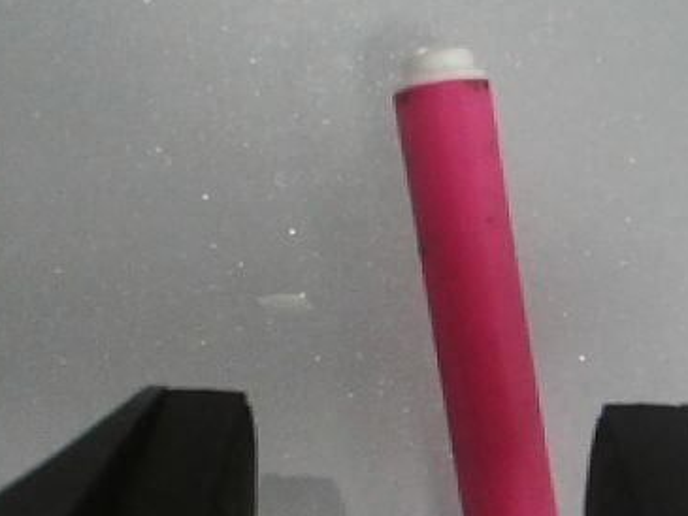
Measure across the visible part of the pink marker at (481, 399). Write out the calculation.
True span ~ 1.4 cm
Edges: (447, 405), (536, 390)
Apparent span = sqrt((536 - 447)**2 + (405 - 390)**2) = 90 px
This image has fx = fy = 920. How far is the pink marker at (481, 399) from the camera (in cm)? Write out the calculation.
Depth = focal length * true span / apparent span = 920 * 1.4 / 90 = 14.3 cm
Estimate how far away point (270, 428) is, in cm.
15.7
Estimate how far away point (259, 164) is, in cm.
15.5
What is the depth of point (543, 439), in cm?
14.6
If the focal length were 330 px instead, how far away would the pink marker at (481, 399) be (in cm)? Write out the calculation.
Depth = focal length * true span / apparent span = 330 * 1.4 / 90 = 5.1 cm
